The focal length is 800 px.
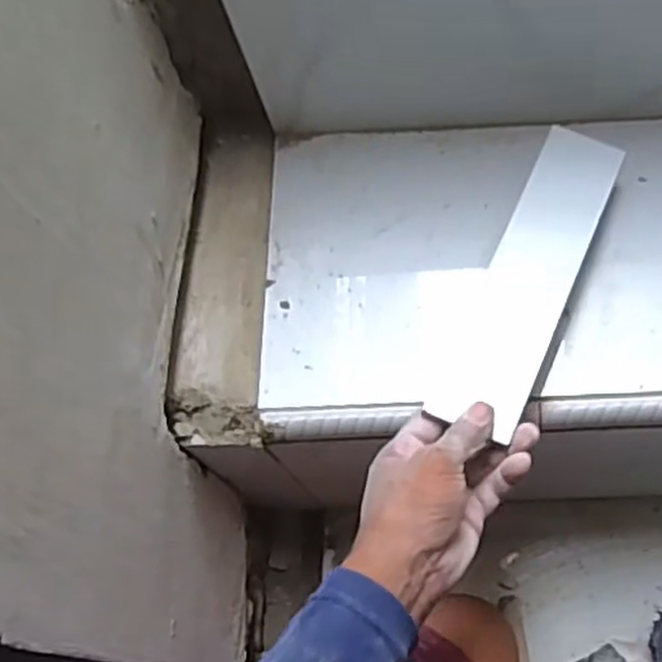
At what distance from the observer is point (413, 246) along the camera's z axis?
61.9 centimetres

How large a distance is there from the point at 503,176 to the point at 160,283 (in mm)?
273

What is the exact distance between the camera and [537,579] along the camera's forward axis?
2.320ft

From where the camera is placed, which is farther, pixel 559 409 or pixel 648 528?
pixel 648 528

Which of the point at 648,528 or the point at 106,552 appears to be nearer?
the point at 106,552

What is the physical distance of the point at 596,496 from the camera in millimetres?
724

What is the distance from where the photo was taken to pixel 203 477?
648mm

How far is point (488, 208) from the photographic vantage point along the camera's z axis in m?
0.622

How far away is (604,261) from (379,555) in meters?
0.294

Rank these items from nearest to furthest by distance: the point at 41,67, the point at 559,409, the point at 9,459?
the point at 9,459 < the point at 41,67 < the point at 559,409

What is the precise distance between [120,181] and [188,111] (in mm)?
136

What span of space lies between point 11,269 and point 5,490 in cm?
10.7

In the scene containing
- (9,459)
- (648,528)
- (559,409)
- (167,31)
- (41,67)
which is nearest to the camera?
(9,459)

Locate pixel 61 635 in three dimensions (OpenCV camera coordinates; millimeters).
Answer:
(-139, 163, 444)

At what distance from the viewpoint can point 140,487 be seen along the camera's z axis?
546 millimetres

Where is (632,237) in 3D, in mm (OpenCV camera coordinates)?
(230, -71, 584)

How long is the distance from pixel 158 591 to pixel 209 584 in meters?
0.081

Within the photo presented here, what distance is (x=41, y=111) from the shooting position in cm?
46.3

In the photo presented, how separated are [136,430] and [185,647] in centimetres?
16.9

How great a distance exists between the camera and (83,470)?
482 millimetres

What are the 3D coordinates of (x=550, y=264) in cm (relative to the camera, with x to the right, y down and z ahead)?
(15.3, -4.5, 53.9)

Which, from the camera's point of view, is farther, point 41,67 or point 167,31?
point 167,31

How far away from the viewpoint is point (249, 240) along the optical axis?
2.177 feet
